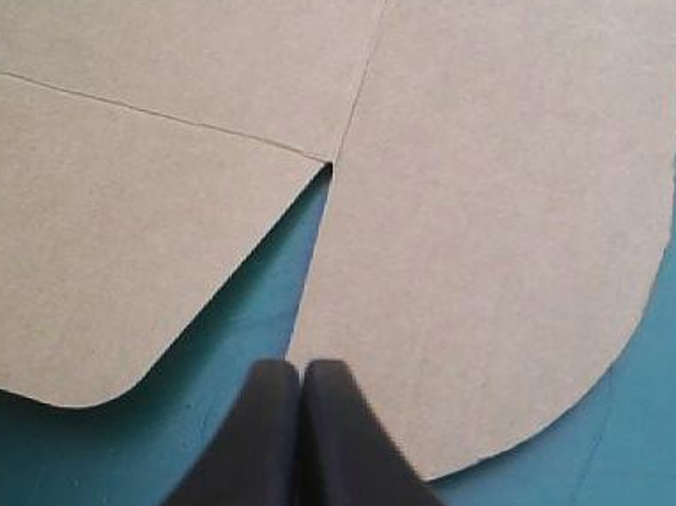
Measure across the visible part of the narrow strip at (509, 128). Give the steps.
True size ≈ 9.1 cm
Opposite edges: (361, 90), (675, 171)
Apparent size = √((675 − 361)² + (171 − 90)²) = 324 px
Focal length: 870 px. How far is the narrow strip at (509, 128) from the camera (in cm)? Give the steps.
Distance = focal length × true size ÷ apparent size = 870 × 9.1 ÷ 324 = 24.4 cm
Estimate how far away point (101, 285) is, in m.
0.227
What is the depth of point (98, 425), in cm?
21.2
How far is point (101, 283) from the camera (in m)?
0.228
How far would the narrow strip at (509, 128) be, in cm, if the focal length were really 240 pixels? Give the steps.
Distance = focal length × true size ÷ apparent size = 240 × 9.1 ÷ 324 = 6.7 cm
